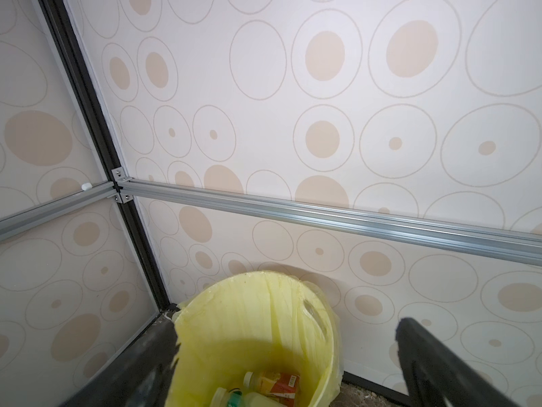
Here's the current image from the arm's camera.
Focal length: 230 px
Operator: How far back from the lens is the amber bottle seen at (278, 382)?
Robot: Roughly 516 millimeters.
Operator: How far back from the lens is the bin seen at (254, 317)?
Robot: Roughly 512 millimeters.
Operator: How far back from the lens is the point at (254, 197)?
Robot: Roughly 477 millimeters.
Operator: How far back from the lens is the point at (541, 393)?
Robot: Roughly 389 millimeters.
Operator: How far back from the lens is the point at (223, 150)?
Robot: Roughly 476 millimeters.
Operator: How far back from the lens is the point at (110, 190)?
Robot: Roughly 624 millimeters.
